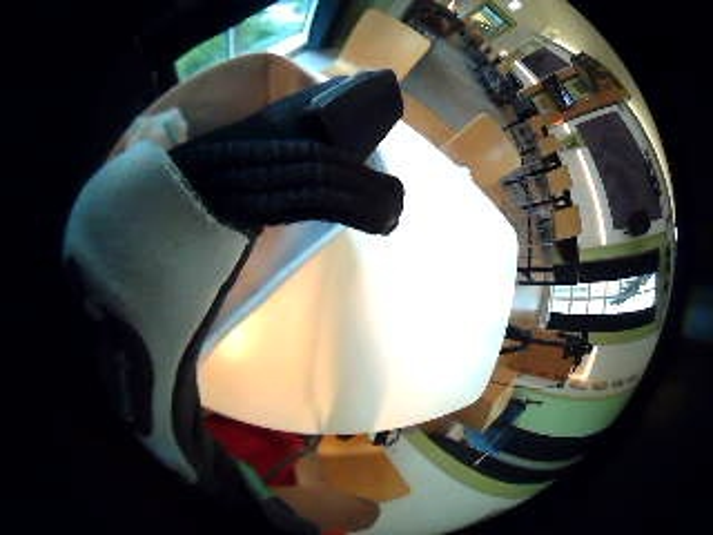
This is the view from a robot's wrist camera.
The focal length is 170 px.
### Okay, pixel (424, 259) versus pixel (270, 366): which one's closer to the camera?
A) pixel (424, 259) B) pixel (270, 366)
B

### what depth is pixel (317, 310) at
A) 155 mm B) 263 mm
B

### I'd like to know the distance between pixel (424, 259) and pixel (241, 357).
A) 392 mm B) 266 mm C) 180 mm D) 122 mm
A

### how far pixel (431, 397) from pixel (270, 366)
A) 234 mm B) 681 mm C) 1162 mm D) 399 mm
D

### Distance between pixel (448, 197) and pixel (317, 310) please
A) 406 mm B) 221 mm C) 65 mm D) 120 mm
A

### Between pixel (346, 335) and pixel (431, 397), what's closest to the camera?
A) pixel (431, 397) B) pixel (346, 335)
B

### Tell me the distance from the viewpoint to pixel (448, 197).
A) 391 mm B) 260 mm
A

